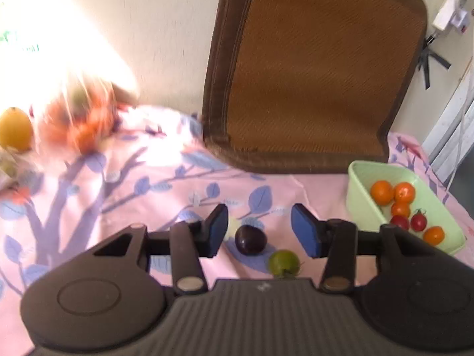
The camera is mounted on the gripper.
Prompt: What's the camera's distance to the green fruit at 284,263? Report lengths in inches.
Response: Around 7.7 in

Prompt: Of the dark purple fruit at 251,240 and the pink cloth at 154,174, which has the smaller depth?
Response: The dark purple fruit

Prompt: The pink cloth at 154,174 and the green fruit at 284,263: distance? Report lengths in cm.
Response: Around 16.6 cm

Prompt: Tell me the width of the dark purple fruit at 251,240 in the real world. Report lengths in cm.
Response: Around 2.9 cm

